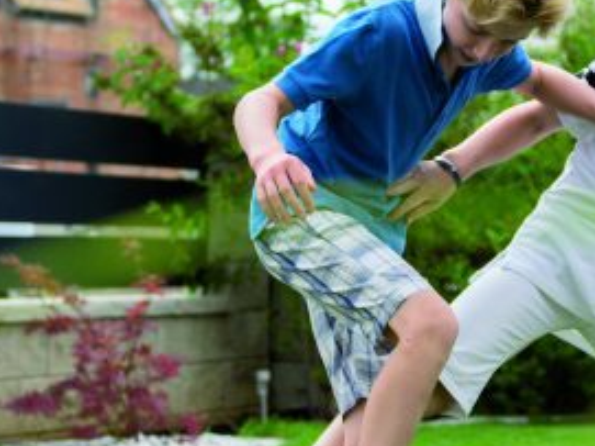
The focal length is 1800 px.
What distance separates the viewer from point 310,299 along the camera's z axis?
4.00 meters

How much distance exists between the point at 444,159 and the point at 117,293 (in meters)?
7.84

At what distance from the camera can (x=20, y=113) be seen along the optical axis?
1067 cm

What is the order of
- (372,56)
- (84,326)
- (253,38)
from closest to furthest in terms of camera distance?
1. (372,56)
2. (84,326)
3. (253,38)

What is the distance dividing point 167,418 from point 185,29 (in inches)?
120

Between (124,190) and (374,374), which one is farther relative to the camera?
(124,190)

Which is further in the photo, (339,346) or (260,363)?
(260,363)

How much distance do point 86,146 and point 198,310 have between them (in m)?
1.23

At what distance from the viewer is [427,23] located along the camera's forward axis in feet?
12.6

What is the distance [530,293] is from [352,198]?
543 millimetres

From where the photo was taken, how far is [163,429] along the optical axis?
1023 cm

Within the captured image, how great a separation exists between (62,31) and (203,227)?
114 feet

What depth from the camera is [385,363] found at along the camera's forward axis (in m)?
3.81

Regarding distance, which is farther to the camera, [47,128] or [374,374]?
[47,128]

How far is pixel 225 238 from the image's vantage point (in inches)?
464

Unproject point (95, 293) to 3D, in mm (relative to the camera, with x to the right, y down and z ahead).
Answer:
(-1310, 459, 11808)

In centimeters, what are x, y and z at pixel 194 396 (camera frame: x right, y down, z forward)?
(-65, 109, 1130)

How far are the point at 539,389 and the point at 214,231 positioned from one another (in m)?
2.35

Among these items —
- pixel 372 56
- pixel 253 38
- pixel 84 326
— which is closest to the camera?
pixel 372 56

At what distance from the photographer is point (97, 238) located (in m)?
11.2

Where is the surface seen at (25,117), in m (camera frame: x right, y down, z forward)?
(-1.59, -0.61, 10.72)

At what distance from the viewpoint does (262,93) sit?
3.74 meters

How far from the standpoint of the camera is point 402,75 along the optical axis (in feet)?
12.7
